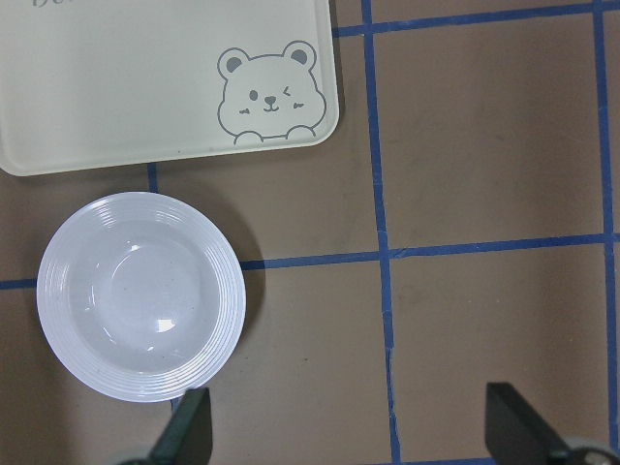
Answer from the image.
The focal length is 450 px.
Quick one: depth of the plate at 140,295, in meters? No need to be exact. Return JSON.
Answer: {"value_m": 0.50}
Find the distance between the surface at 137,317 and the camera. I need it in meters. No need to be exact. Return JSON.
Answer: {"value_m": 0.50}
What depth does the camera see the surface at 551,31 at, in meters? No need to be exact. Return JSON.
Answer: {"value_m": 0.46}
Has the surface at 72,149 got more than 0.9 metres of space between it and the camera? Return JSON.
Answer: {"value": false}
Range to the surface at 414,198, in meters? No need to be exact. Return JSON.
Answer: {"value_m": 0.48}
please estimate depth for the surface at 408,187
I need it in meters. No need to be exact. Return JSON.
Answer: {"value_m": 0.48}
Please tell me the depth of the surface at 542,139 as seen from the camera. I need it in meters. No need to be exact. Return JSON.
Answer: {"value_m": 0.47}
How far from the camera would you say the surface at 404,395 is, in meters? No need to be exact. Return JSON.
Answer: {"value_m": 0.50}
